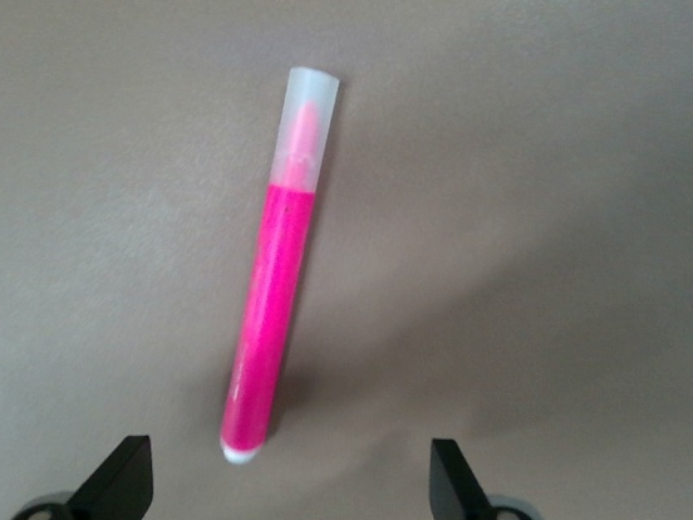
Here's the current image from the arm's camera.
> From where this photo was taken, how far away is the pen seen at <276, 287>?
The pen seen at <276, 287> sits about 15.6 centimetres away.
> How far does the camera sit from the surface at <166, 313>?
That's 17.2 centimetres.
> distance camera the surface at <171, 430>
Maybe 18.0 centimetres.
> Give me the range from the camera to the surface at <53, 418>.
Approximately 18.2 centimetres.
